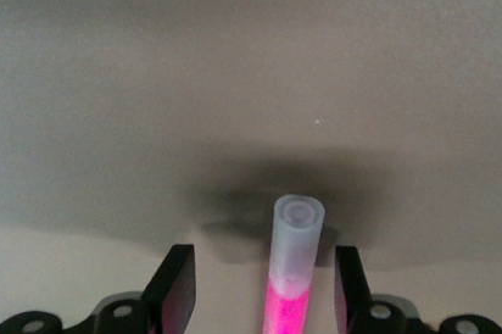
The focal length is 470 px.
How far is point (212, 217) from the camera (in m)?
0.156
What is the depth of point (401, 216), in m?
0.148
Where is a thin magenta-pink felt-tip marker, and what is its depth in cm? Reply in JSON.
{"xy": [286, 332], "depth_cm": 16.7}
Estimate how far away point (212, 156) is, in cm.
14.0
